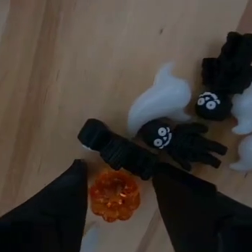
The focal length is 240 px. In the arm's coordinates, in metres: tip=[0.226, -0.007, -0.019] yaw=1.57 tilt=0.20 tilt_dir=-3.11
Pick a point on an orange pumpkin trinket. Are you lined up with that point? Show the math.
Orange pumpkin trinket: at (114, 195)
Spot straight below the gripper: (127, 173)
Gap right in the image: about -0.006 m
Gap up in the image: about -0.005 m
Image right, in the arm's axes = (cos(yaw), sin(yaw)) = (cos(1.57), sin(1.57)) = (0.001, 1.000)
Image up, in the arm's axes = (-sin(yaw), cos(yaw)) = (-1.000, 0.001)
Move = gap right * image right + gap up * image up = -0.006 * (0.001, 1.000) + (-0.005) * (-1.000, 0.001) = (0.005, -0.006) m
Target = tip + move = (0.226, -0.007) + (0.005, -0.006) = (0.231, -0.013) m
Length of the move = sqrt(0.005^2 + (-0.006)^2) = 0.008 m
Lined up (within 0.02 m)? 0.008 < 0.02, so yes
